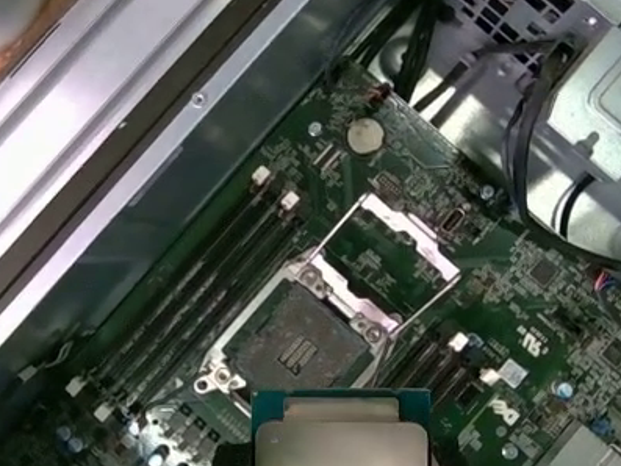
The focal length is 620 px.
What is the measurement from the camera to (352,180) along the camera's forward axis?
0.343 meters

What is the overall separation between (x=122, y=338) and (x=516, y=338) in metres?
0.214

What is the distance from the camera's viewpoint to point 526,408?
33.7cm

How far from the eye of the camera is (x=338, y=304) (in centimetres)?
33.3

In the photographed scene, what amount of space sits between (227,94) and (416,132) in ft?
0.556

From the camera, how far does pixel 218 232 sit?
339 millimetres

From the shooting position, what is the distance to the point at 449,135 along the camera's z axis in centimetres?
35.8

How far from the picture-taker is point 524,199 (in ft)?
1.018

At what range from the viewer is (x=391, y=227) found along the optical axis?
34.3 centimetres

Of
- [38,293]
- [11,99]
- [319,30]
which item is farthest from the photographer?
[11,99]

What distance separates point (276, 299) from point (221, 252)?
1.54 inches

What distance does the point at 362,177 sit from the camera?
0.344 meters

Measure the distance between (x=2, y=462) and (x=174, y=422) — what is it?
3.84 inches

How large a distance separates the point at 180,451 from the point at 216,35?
0.759 feet

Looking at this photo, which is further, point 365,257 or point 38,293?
point 365,257

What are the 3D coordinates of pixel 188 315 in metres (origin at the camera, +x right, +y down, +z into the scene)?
(-0.066, 0.045, 0.337)

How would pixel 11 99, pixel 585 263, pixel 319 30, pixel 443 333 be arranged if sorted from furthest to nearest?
pixel 11 99
pixel 585 263
pixel 443 333
pixel 319 30

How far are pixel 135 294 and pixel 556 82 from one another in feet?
0.779

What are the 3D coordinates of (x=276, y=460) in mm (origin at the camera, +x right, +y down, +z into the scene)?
(-8, 55, 150)

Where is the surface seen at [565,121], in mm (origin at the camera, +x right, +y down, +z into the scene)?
(108, -47, 262)

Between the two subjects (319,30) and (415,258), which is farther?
(415,258)

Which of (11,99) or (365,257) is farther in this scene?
(11,99)

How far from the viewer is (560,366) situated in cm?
33.9
